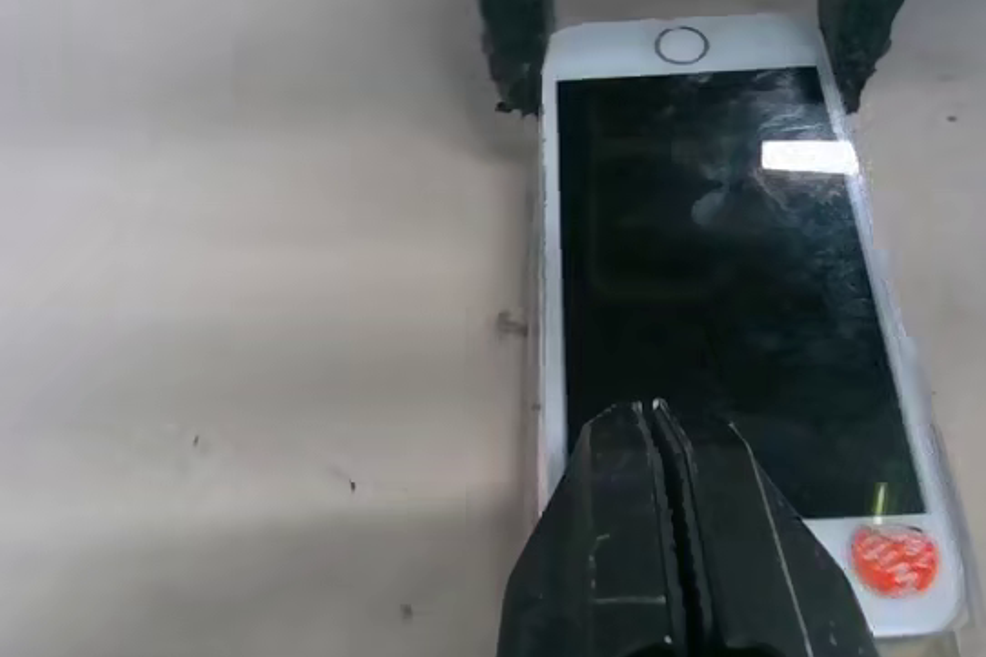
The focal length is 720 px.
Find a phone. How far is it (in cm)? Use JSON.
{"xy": [714, 277], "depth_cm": 11.2}
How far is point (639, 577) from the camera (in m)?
0.062
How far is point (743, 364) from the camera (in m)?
0.105
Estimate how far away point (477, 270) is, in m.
0.126
